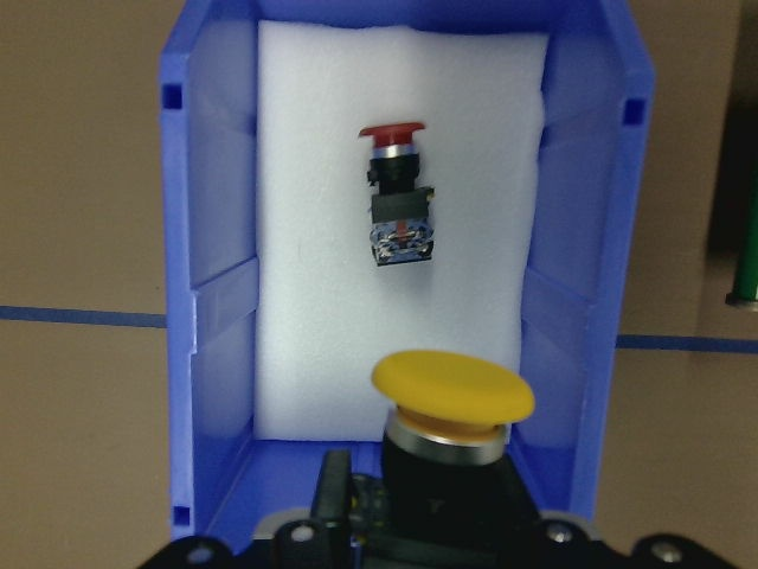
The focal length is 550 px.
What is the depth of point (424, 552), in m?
0.124
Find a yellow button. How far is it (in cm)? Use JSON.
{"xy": [445, 385], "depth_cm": 14.1}
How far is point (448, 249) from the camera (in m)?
0.344
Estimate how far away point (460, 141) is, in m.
0.332
